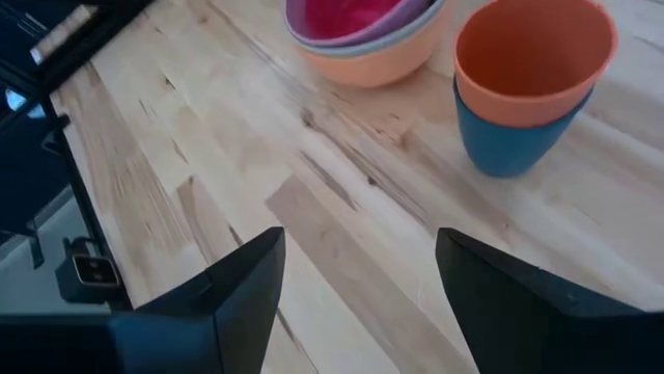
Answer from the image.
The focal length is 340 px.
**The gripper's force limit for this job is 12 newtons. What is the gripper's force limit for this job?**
The gripper's force limit is 12 newtons.

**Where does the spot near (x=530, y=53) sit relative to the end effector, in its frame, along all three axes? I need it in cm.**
right: 12.5 / up: 6.2 / forward: 15.0

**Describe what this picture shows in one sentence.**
Two dark gripper fingers reach over a light tabletop that holds a stack of colourful bowls and an orange cup nested in a blue one.

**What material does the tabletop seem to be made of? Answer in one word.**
Wood

